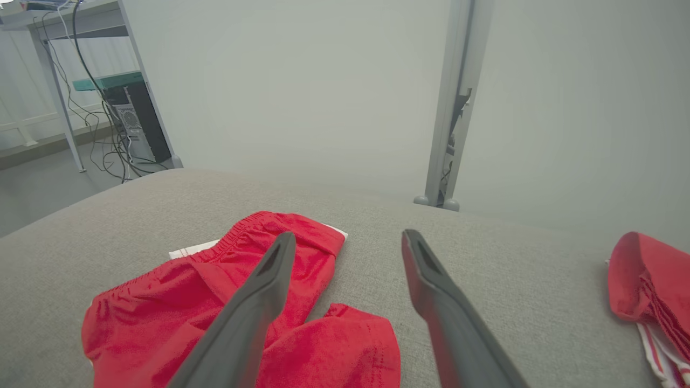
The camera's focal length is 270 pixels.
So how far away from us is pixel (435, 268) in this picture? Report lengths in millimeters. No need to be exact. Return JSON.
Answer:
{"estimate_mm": 86}
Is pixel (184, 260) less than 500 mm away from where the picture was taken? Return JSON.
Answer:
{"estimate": true}
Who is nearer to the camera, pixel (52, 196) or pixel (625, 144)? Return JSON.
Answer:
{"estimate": "pixel (625, 144)"}
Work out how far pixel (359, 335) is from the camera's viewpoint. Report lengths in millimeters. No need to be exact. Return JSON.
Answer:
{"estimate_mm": 178}
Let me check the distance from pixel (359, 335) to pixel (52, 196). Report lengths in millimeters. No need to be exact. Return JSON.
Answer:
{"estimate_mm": 1964}
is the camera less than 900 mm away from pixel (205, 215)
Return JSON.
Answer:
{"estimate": true}
